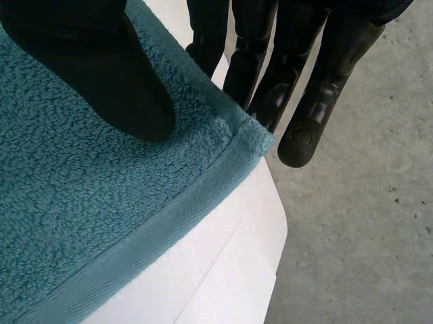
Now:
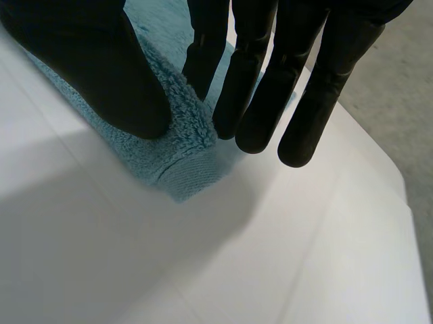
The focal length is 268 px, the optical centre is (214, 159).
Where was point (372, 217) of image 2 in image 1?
[231, 304]
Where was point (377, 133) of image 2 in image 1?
[282, 186]
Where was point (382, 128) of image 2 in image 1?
[287, 184]
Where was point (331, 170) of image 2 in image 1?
[210, 254]
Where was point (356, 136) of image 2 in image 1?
[260, 192]
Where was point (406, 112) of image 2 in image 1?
[310, 178]
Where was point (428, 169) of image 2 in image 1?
[309, 230]
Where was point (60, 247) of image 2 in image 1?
out of view
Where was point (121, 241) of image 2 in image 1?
out of view
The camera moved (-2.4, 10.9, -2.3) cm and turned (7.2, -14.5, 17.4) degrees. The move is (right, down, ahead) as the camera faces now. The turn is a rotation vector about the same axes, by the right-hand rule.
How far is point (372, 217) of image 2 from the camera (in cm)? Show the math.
In image 1: (231, 304)
Lens distortion: small
With the camera's turn undone = (231, 304) rotated by (-7.2, 14.5, -17.4) degrees = (362, 339)
Parallax in y = 339 - 217 = 122 px
Pixels from centre = 339 - 159 = 180 px
Depth = (focal length * move down - pixels from centre * move ahead) / parallax = (268 * 10.9 - 180 * (-2.3)) / 122 = (2921.2 - (-414)) / 122 = 3335.2 / 122 = 27.3 cm
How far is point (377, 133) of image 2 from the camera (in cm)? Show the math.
In image 1: (282, 186)
Lens distortion: small
With the camera's turn undone = (282, 186) rotated by (-7.2, 14.5, -17.4) degrees = (373, 189)
Parallax in y = 189 - 133 = 56 px
Pixels from centre = 189 - 159 = 30 px
Depth = (focal length * move down - pixels from centre * move ahead) / parallax = (268 * 10.9 - 30 * (-2.3)) / 56 = (2921.2 - (-69)) / 56 = 2990.2 / 56 = 53.4 cm
